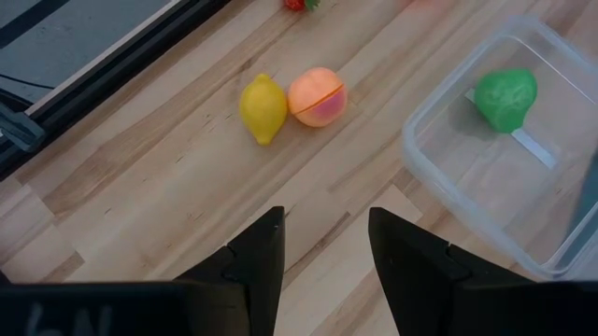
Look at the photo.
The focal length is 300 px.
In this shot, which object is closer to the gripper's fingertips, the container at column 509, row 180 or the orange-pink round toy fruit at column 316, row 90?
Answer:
orange-pink round toy fruit
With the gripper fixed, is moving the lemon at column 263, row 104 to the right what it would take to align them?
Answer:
Yes.
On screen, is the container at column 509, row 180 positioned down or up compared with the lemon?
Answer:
down
